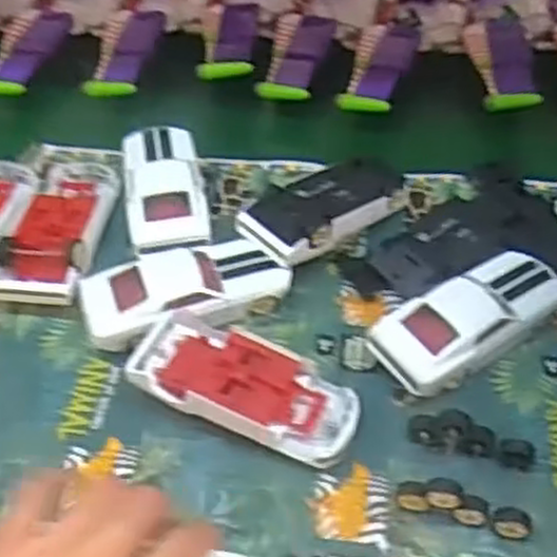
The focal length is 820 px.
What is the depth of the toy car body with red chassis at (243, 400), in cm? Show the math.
Edge pixels: (140, 341), (355, 433)
Physical size ≈ 13.3 cm
Size in pixels = √((355 - 140)² + (433 - 341)²) = 234 px
Depth = focal length × physical size / size in pixels = 820 × 13.3 / 234 = 46.6 cm
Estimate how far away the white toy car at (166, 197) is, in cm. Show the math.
Edge pixels: (153, 126), (173, 246)
Physical size ≈ 8.7 cm
Size in pixels = √((173 - 153)² + (246 - 126)²) = 122 px
Depth = focal length × physical size / size in pixels = 820 × 8.7 / 122 = 58.5 cm
